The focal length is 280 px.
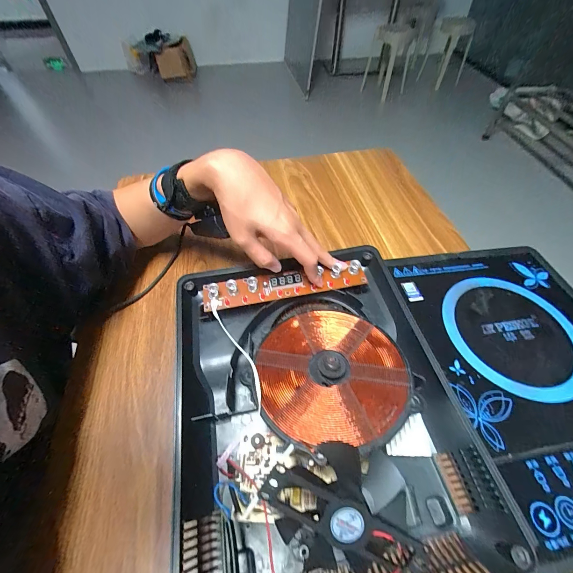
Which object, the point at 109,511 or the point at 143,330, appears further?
the point at 143,330

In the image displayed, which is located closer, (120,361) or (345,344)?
(345,344)

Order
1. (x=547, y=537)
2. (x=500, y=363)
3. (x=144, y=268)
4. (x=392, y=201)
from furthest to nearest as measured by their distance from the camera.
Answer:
(x=392, y=201) → (x=144, y=268) → (x=500, y=363) → (x=547, y=537)

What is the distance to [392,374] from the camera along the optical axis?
0.278m

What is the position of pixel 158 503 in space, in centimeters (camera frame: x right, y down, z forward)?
(-12.4, 21.1, 27.3)

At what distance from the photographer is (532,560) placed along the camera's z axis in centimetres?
21.3

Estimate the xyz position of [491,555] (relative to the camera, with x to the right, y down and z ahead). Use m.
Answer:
(0.164, 0.216, 0.225)

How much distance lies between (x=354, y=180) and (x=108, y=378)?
1.806 ft

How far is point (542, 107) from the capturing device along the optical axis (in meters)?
1.880

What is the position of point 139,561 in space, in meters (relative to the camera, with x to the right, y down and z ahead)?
(-0.131, 0.244, 0.250)

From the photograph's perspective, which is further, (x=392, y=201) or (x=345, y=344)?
(x=392, y=201)

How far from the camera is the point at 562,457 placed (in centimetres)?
27.5

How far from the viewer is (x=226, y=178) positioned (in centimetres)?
28.7

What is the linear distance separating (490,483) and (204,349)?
0.309 metres

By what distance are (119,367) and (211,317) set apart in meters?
0.129

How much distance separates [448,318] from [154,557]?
40.1 cm

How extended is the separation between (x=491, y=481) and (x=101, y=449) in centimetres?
37.9

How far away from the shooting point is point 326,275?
0.370m

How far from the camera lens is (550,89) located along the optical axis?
1.923m

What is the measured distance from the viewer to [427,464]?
0.889 ft

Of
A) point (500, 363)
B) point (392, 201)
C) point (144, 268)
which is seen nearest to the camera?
point (500, 363)

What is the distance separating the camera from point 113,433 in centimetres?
30.7

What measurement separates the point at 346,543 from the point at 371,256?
0.304m
